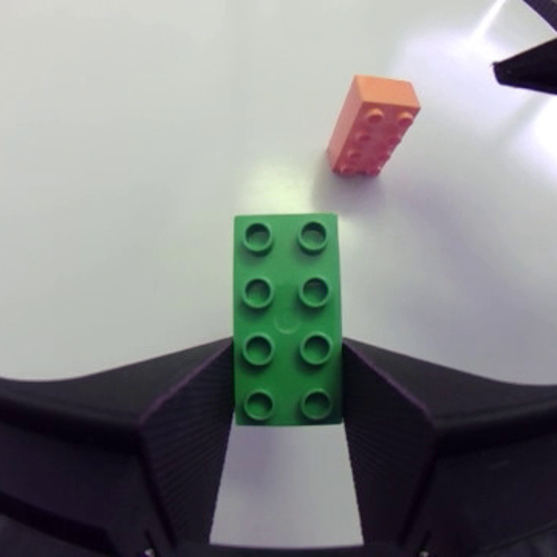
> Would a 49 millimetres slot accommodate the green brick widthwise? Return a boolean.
true
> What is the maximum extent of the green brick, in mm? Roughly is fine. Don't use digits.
sixty millimetres
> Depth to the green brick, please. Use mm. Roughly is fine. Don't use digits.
one hundred millimetres
